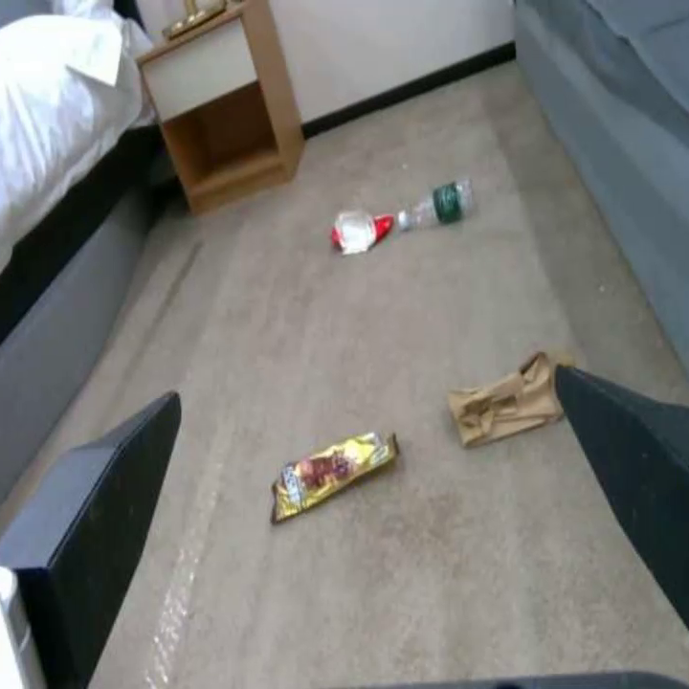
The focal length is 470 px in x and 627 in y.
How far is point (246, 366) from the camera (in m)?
1.013
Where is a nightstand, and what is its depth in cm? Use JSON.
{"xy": [215, 82], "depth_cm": 154.5}
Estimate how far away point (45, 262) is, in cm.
118.8
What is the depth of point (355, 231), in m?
1.178
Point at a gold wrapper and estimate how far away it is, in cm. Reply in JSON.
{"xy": [318, 477], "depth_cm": 72.8}
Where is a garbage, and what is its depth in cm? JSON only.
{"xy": [522, 403], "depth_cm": 66.2}
